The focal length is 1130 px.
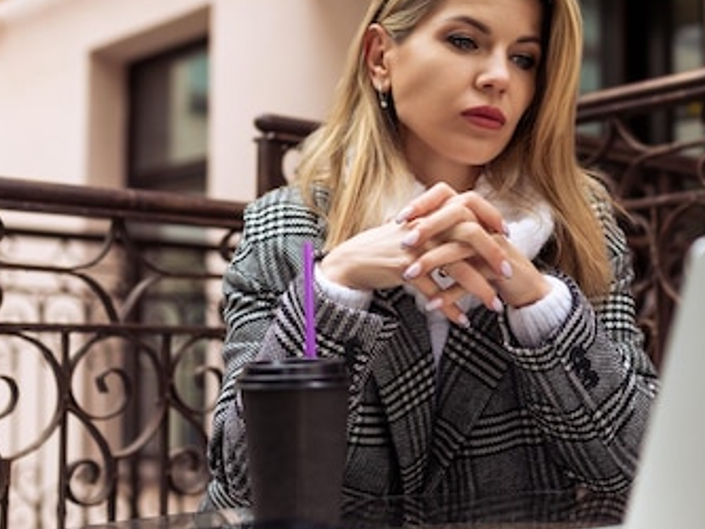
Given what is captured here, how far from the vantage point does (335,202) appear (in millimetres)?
1316

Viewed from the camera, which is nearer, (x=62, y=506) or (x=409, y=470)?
(x=409, y=470)

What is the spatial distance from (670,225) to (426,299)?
1223 millimetres

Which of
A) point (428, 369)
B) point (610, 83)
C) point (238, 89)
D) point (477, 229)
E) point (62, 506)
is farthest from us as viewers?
point (238, 89)

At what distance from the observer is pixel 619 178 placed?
2631 millimetres

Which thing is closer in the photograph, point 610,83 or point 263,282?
point 263,282

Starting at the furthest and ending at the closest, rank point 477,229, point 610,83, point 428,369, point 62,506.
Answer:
point 610,83
point 62,506
point 428,369
point 477,229

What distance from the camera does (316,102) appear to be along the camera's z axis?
4.06m

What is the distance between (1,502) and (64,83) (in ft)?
12.4

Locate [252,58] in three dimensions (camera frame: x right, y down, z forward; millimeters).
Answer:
(-372, -781, 4327)

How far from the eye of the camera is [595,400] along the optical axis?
1.13 meters

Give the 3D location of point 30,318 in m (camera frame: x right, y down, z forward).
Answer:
(-1.39, 0.24, 5.05)

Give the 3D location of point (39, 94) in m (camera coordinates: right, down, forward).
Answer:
(-1.46, -0.80, 5.46)

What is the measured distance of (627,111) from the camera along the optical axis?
2.11 m

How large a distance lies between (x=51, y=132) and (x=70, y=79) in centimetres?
27

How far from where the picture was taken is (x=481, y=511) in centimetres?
102

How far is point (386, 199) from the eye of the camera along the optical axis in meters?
1.28

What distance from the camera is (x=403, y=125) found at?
1364 mm

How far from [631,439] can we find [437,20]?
0.50m

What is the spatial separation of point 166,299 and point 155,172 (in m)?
1.04

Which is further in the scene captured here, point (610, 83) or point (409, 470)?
point (610, 83)

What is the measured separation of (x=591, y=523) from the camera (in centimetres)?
89

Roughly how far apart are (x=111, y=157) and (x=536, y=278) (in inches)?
170
